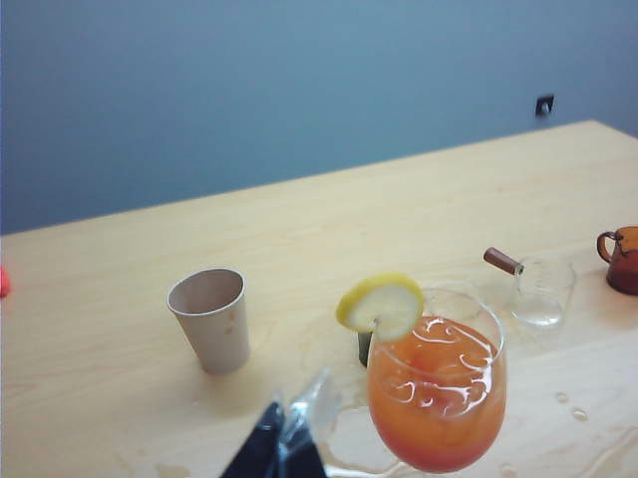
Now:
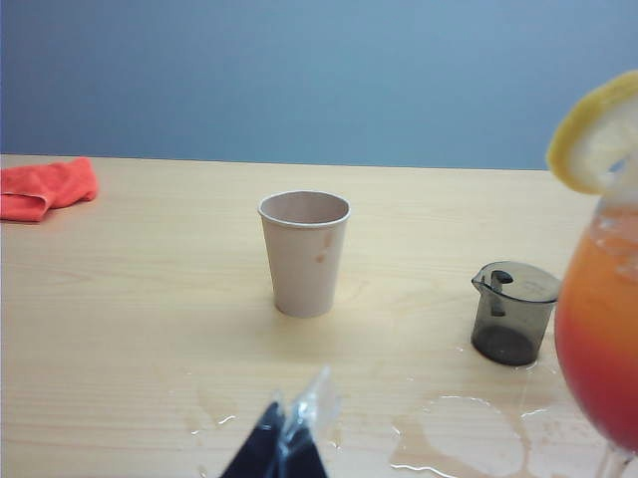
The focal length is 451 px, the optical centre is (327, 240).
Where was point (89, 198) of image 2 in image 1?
[5, 293]
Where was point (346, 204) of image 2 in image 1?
[240, 278]
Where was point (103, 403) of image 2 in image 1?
out of view
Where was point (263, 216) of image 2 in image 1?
[173, 311]
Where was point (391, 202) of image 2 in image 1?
[287, 227]
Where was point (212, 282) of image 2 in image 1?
[145, 358]
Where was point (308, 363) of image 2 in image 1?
[238, 416]
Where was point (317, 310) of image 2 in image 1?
[238, 364]
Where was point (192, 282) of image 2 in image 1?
[127, 363]
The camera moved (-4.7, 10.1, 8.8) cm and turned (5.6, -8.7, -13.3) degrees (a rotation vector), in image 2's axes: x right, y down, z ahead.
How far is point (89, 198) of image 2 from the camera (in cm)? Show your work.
Same point in image 1: (5, 293)
Lens distortion: small
With the camera's turn undone = (5, 293) rotated by (-5.6, 8.7, 13.3) degrees = (89, 269)
Shift in y = 269 - 198 = 71 px
Pixels from centre = 269 - 240 = 29 px
Depth = (focal length * move down - pixels from centre * move ahead) / shift = (451 * 10.1 - 29 * 8.8) / 71 = (4555.1 - 255.2) / 71 = 4299.9 / 71 = 60.6 cm
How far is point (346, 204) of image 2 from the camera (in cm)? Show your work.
Same point in image 1: (240, 278)
Lens distortion: small
With the camera's turn undone = (240, 278) rotated by (-5.6, 8.7, 13.3) degrees = (297, 308)
Shift in y = 308 - 204 = 104 px
Pixels from centre = 308 - 240 = 68 px
Depth = (focal length * move down - pixels from centre * move ahead) / shift = (451 * 10.1 - 68 * 8.8) / 104 = (4555.1 - 598.4) / 104 = 3956.7 / 104 = 38.0 cm
